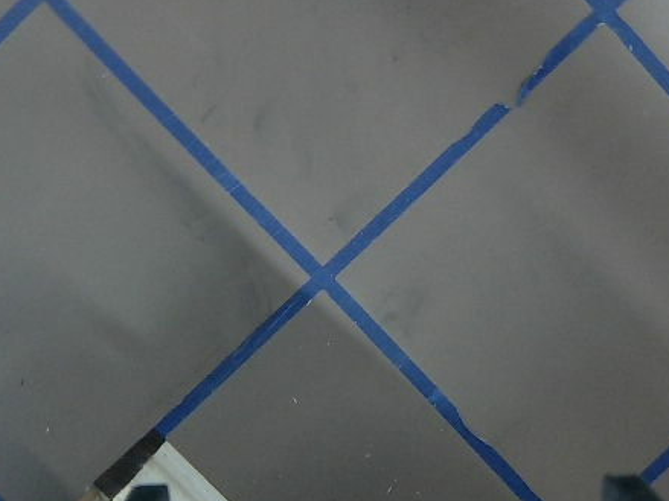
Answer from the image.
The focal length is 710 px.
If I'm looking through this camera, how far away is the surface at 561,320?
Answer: 45 cm.
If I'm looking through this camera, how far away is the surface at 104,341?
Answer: 44 cm.
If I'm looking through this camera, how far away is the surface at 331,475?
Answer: 45 cm.
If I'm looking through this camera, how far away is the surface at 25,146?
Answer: 42 cm.
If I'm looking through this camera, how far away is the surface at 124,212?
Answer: 43 cm.
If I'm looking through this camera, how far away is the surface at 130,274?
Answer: 43 cm.
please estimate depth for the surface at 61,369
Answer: 44 cm.
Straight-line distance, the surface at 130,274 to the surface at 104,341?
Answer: 4 cm.
